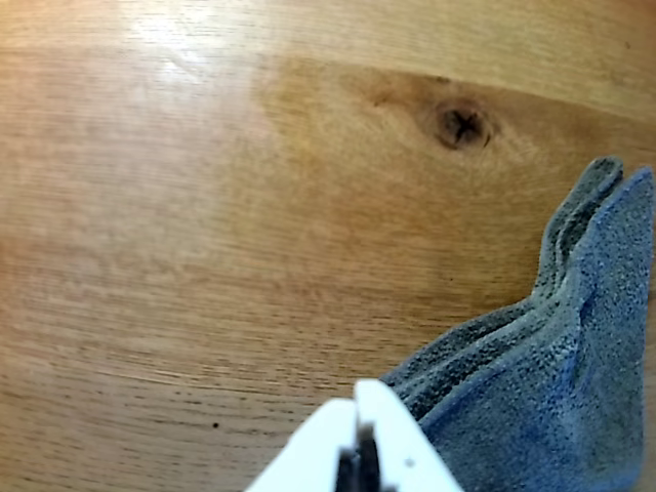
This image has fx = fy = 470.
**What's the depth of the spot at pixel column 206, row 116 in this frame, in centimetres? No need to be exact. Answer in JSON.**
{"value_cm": 14}

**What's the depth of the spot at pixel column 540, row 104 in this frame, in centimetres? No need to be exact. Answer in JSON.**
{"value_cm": 16}

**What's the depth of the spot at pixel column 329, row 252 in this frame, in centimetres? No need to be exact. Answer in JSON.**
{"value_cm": 14}

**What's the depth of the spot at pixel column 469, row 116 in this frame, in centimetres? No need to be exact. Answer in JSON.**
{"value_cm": 15}

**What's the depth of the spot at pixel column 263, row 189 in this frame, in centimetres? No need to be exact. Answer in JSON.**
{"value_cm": 14}

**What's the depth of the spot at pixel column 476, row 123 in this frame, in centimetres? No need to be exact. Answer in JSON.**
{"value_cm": 15}

